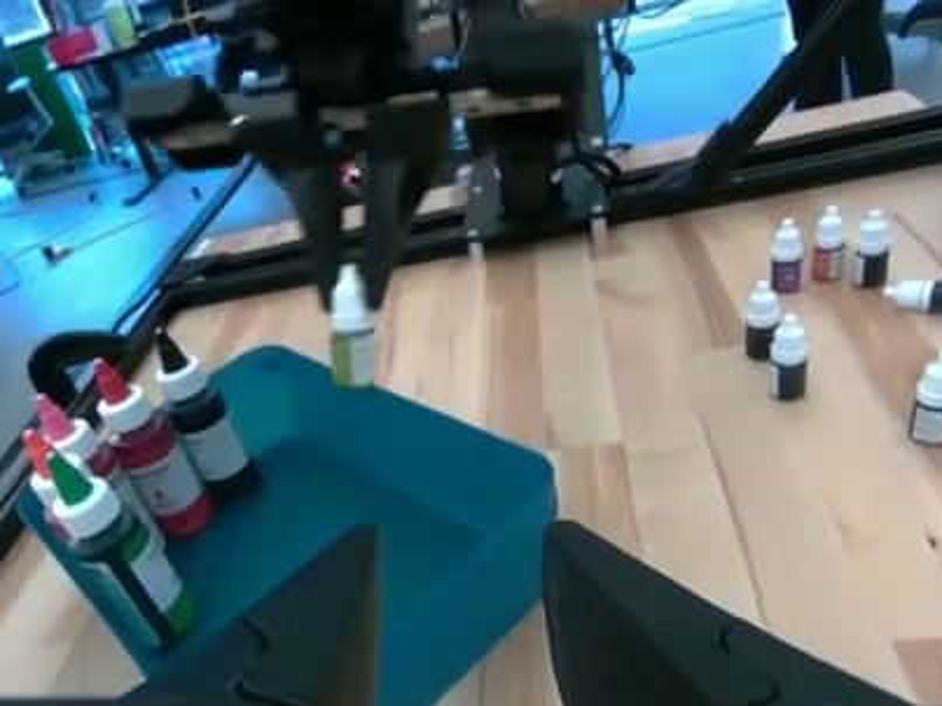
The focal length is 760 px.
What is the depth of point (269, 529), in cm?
45.0
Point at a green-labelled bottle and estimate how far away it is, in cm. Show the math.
Pixel: (120, 550)
Endpoints: (91, 569), (139, 524)
Size in pixels = √((139 - 91)² + (569 - 524)²) = 66 px
Actual size ≈ 2.9 cm
Depth = focal length × actual size / size in pixels = 760 × 2.9 / 66 = 33.4 cm
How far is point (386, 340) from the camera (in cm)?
60.2
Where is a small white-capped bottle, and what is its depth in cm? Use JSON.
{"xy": [940, 386], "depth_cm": 35.2}
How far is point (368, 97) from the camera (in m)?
0.300
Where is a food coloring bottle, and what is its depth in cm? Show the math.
Pixel: (146, 445)
Endpoints: (97, 360), (193, 531)
Size in pixels = √((193 - 97)² + (531 - 360)²) = 196 px
Actual size ≈ 11.6 cm
Depth = focal length × actual size / size in pixels = 760 × 11.6 / 196 = 45.0 cm
